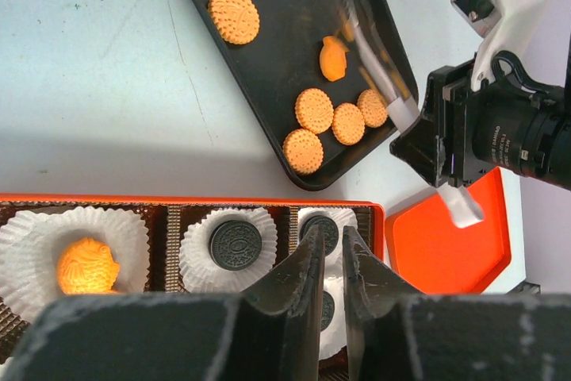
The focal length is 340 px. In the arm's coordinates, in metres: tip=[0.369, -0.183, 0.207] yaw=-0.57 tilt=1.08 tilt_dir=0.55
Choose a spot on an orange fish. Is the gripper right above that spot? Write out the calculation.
Orange fish: at (88, 269)
Spot straight below the gripper: (202, 218)
Error right in the picture ≈ -0.077 m
Error up in the picture ≈ -0.033 m
Picture right, in the arm's axes = (cos(yaw), sin(yaw)) = (cos(-0.57), sin(-0.57)) = (0.842, -0.540)
Picture up, in the arm's axes = (-sin(yaw), cos(yaw)) = (0.540, 0.842)
Move = error right × picture right + error up × picture up = -0.077 × (0.842, -0.540) + (-0.033) × (0.540, 0.842) = (-0.083, 0.014) m
New position = tip + move = (0.369, -0.183) + (-0.083, 0.014) = (0.286, -0.169) m
Length of the move = √((-0.083)² + 0.014²) = 0.084 m
Lined up (within 0.02 m)? 0.084 ≥ 0.02, so no
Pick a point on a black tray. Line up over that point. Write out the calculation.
Black tray: at (274, 69)
Spot straight below the gripper: (202, 218)
Error right in the picture ≈ 0.077 m
Error up in the picture ≈ 0.150 m
Picture right, in the arm's axes = (cos(yaw), sin(yaw)) = (cos(-0.57), sin(-0.57)) = (0.842, -0.540)
Picture up, in the arm's axes = (-sin(yaw), cos(yaw)) = (0.540, 0.842)
Move = error right × picture right + error up × picture up = 0.077 × (0.842, -0.540) + 0.150 × (0.540, 0.842) = (0.146, 0.085) m
New position = tip + move = (0.369, -0.183) + (0.146, 0.085) = (0.515, -0.098) m
Length of the move = √(0.146² + 0.085²) = 0.169 m
Lined up before moving (within 0.02 m)? 0.169 ≥ 0.02, so no
